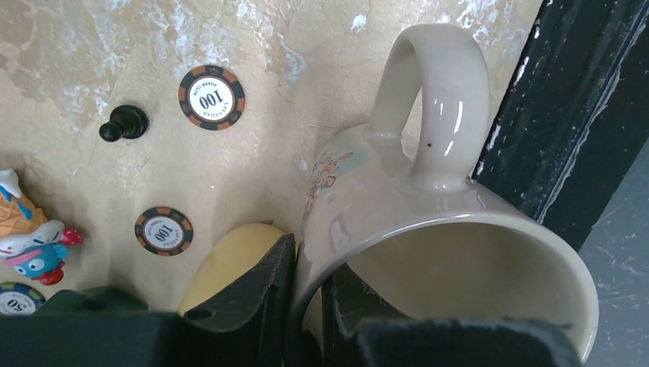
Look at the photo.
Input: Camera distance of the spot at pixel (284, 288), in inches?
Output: 3.9 inches
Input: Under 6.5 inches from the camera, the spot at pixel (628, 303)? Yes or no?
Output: no
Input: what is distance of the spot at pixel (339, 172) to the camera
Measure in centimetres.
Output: 14.3 centimetres
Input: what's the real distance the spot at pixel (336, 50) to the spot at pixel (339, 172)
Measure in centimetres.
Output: 10.4 centimetres
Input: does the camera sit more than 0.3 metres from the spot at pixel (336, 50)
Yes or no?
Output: no
